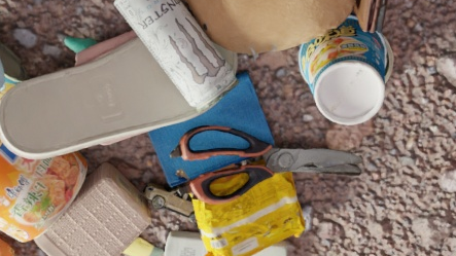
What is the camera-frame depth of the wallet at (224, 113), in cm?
107.9
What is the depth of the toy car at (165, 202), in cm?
111.9
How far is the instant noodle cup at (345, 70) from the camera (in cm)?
98.8
